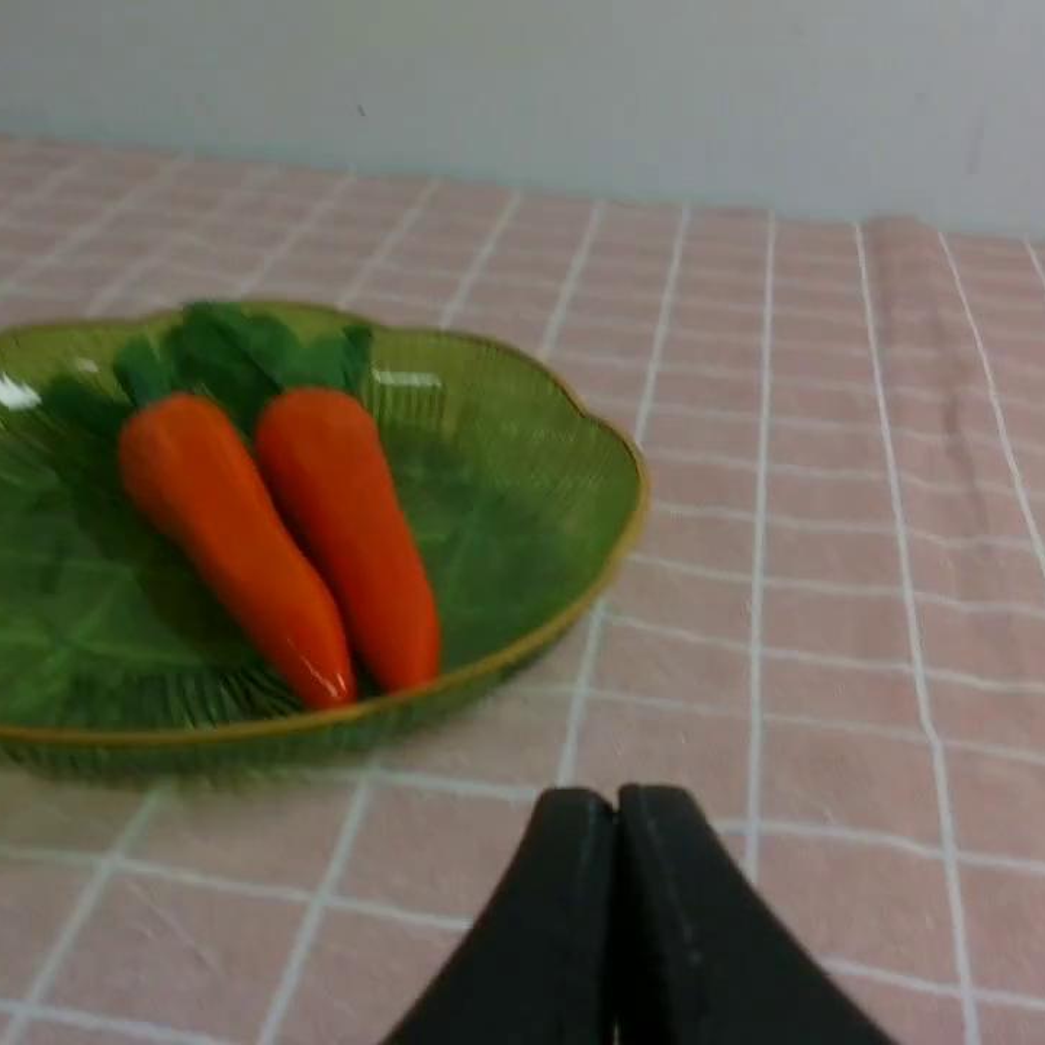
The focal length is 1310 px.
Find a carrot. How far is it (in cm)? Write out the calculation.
Pixel: (185, 462)
Edges: (190, 559), (272, 502)
Span in pixels = sqrt((272 - 190)^2 + (559 - 502)^2) = 100 px
True span: about 2.8 cm
Depth = focal length * true span / span in pixels = 1310 * 2.8 / 100 = 36.7 cm
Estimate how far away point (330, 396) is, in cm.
41.7
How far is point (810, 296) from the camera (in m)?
0.642
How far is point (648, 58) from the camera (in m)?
0.706
